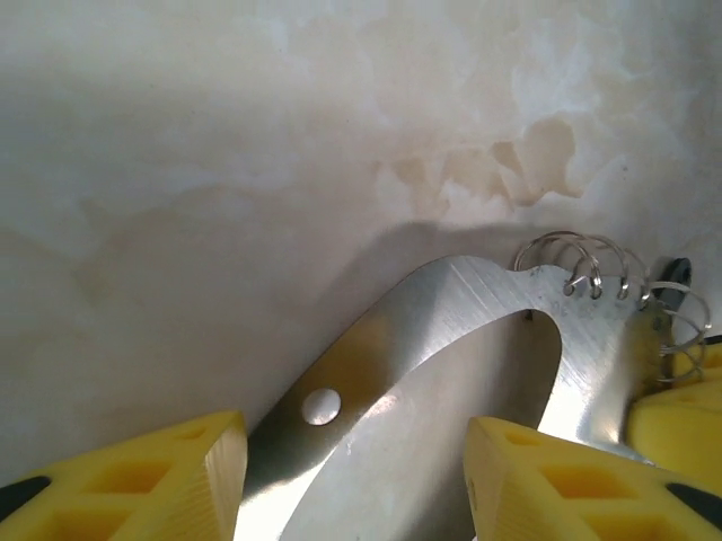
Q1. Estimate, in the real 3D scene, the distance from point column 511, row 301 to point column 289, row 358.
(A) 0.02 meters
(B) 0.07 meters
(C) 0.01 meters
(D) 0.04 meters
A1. B

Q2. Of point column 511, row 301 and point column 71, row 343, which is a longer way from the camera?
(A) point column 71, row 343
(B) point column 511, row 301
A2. B

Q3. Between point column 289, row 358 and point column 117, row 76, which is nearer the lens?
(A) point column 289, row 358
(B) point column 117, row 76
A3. B

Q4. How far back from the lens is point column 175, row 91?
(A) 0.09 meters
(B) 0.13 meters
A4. A

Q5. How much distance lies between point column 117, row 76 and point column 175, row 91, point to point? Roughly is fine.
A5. 0.01 meters

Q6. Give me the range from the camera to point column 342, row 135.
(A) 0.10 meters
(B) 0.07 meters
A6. A

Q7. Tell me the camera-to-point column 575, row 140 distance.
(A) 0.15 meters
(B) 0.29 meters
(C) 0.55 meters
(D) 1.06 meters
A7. A

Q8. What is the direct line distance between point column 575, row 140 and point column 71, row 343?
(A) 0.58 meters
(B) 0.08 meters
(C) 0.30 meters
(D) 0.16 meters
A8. D

